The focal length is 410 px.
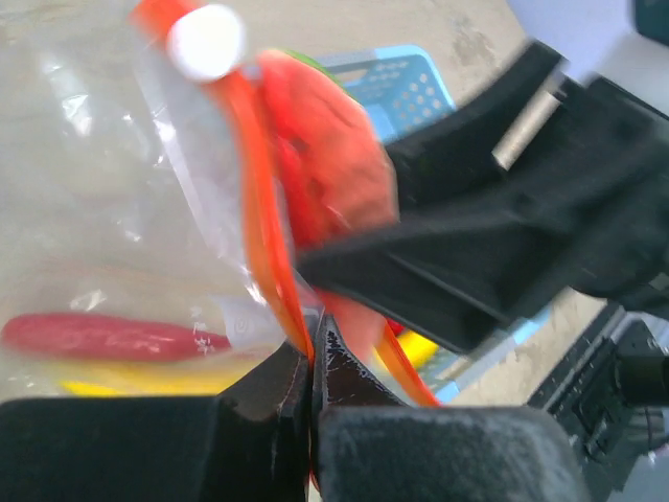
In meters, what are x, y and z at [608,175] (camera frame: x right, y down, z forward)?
(0.076, -0.022, 0.114)

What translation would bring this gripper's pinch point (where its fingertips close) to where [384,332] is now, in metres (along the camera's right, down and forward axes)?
(0.028, 0.010, 0.035)

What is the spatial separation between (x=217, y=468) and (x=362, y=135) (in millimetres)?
129

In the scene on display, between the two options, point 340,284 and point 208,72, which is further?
point 340,284

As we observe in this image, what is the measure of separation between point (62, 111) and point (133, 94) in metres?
0.058

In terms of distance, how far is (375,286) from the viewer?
0.497 feet

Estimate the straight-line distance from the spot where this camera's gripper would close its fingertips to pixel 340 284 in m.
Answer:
0.016

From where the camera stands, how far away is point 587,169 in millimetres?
119

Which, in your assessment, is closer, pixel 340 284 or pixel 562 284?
pixel 562 284

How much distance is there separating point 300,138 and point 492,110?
0.296 feet

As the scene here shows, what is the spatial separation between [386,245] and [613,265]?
3.62 inches

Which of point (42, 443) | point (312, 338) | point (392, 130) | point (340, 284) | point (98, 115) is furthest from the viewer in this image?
point (392, 130)

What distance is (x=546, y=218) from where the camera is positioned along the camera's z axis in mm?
122

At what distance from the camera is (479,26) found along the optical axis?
59.4cm

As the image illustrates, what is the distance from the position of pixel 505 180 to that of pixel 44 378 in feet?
1.034

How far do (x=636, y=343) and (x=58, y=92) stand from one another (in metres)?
0.712

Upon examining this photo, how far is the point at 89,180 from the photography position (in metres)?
0.323

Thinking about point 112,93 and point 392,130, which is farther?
point 392,130

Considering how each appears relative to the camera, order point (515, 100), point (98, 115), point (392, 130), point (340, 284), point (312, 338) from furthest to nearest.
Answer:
point (392, 130) → point (98, 115) → point (515, 100) → point (340, 284) → point (312, 338)

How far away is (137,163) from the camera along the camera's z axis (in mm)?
344

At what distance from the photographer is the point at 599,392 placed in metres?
0.496

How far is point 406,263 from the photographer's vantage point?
0.471 feet

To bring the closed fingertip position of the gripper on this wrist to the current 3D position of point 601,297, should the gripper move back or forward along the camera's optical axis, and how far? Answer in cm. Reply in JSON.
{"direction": "forward", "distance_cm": 2.5}

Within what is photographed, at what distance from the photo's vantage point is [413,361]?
1.177 feet

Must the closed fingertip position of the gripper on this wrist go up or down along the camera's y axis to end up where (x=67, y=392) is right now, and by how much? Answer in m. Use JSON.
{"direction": "down", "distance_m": 0.071}

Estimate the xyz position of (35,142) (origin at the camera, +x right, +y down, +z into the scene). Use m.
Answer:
(-0.235, -0.086, 0.310)

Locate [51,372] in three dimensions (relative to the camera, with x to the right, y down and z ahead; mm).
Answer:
(-198, 81, 277)
